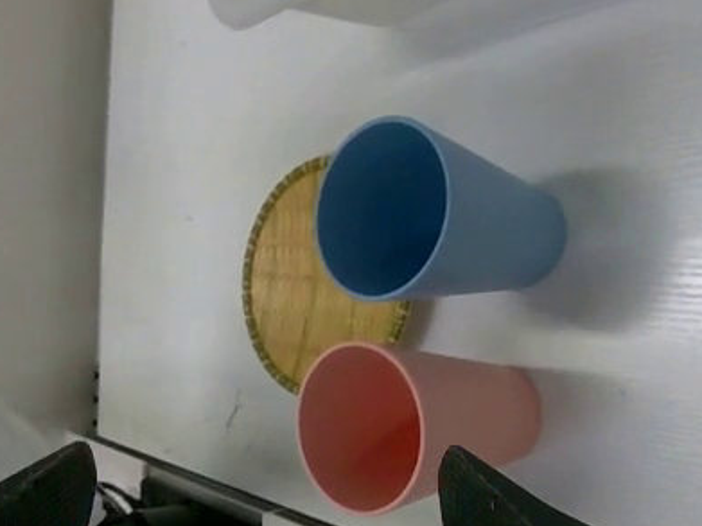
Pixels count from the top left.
Could you estimate how far the woven plate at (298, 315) is from the fingertips of the gripper? 0.407 m
